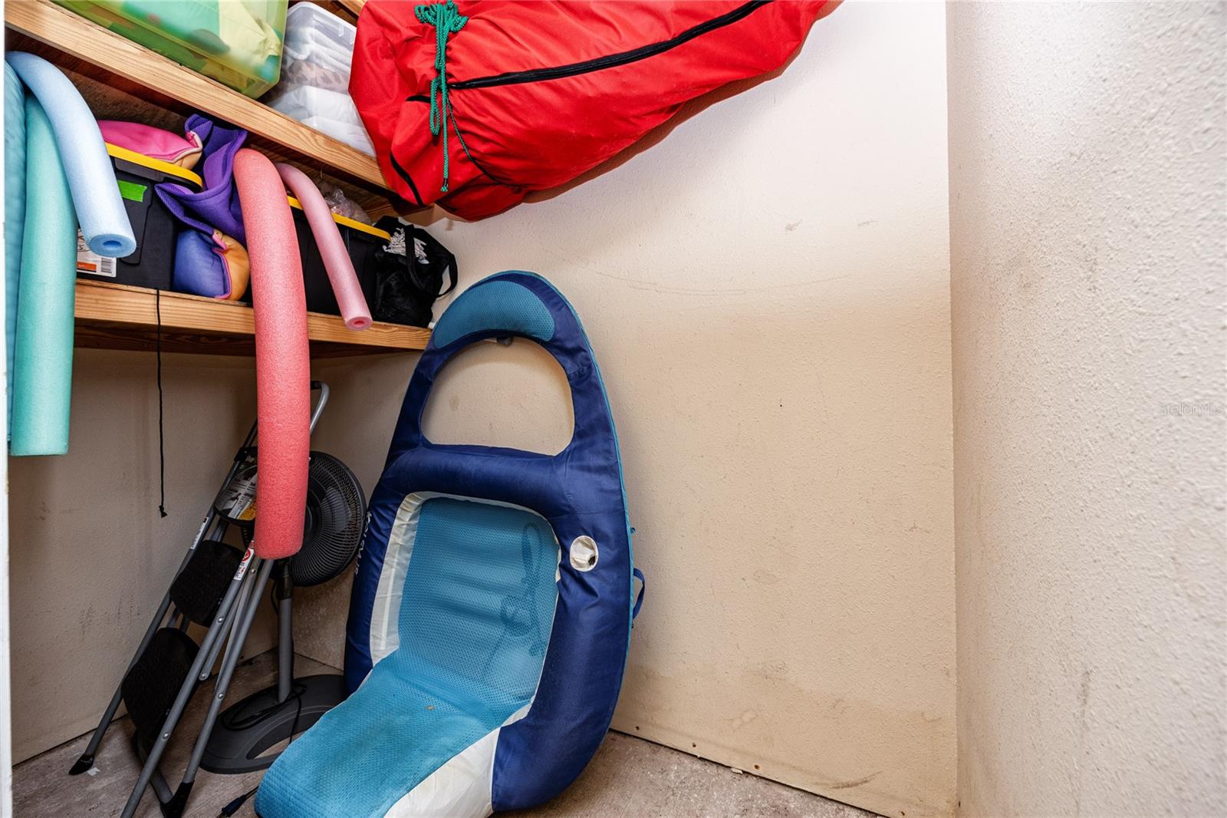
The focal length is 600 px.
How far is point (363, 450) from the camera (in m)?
1.60
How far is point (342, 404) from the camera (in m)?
1.65
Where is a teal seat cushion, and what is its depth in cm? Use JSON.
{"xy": [432, 662], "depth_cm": 119.0}
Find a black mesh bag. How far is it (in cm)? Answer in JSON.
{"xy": [410, 275], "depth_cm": 136.9}
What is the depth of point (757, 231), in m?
1.09
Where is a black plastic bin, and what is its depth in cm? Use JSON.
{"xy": [143, 221], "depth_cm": 99.0}
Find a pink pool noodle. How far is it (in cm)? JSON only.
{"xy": [275, 359], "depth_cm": 98.8}
